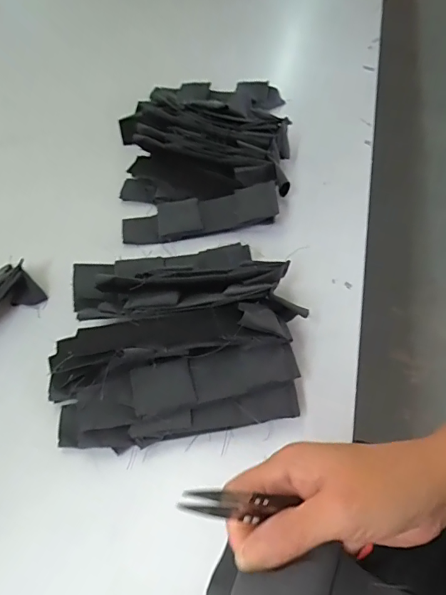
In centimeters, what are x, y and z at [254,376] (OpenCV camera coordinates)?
(2.8, 7.1, 41.5)

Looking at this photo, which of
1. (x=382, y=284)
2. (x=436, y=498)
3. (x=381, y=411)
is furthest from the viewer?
(x=382, y=284)

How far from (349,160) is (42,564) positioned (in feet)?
1.986

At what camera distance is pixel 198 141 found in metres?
0.623

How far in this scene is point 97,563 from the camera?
14.38 inches

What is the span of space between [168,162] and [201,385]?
36.9cm

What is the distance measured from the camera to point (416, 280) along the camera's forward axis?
1439mm

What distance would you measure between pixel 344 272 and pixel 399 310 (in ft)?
3.212

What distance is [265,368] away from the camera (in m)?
0.416

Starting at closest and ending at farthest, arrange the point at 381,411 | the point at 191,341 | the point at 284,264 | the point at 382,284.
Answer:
the point at 191,341 → the point at 284,264 → the point at 381,411 → the point at 382,284

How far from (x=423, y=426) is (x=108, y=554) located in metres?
1.051

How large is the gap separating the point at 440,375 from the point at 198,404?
42.85 inches

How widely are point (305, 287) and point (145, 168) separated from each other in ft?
1.082

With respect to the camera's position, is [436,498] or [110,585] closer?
[436,498]

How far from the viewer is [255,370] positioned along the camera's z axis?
16.36 inches

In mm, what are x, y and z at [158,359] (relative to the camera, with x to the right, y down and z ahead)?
(-59, 57, 420)

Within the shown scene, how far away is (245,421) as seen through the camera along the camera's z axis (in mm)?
406

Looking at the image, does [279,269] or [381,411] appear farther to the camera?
[381,411]

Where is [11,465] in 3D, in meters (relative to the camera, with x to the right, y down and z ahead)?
(-0.189, 0.150, 0.409)

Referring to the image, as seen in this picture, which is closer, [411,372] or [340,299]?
[340,299]

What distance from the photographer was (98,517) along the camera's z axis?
385 mm

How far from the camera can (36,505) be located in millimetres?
392

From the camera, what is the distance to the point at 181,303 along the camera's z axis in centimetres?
44.6
